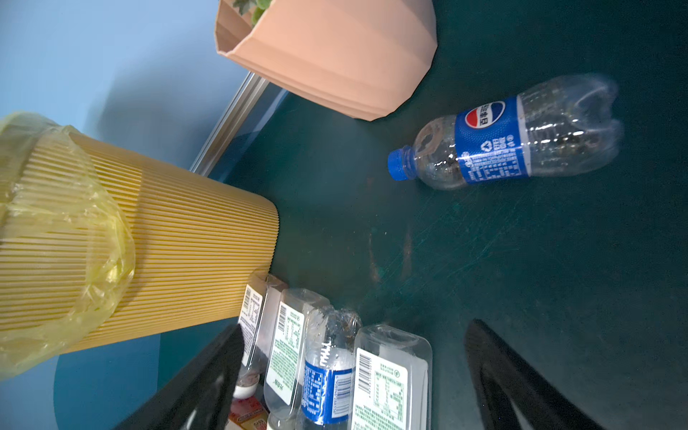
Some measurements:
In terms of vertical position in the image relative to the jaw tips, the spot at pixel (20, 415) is further down.
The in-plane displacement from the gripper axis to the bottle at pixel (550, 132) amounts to 13.0 cm to the right and 5.3 cm up.
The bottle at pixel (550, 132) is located 16.6 cm from the end effector's fingertips.
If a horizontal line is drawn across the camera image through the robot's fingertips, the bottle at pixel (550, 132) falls above it.
